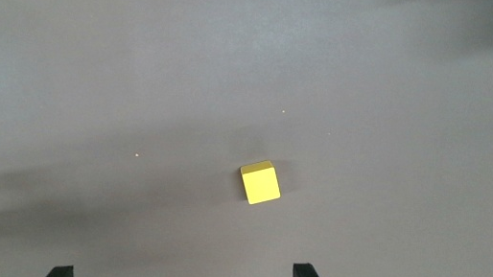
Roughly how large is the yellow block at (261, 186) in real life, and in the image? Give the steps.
Actual size ≈ 6.0 cm
Edge pixels: (255, 163), (265, 201)
Apparent size = √((265 − 255)² + (201 − 163)²) = 39 px
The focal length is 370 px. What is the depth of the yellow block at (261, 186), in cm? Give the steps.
Distance = focal length × actual size ÷ apparent size = 370 × 6.0 ÷ 39 = 56.9 cm
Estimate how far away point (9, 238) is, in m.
0.635
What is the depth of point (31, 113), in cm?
59.7
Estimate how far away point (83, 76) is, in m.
0.584
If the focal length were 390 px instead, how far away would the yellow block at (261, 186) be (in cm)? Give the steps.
Distance = focal length × actual size ÷ apparent size = 390 × 6.0 ÷ 39 = 60.0 cm
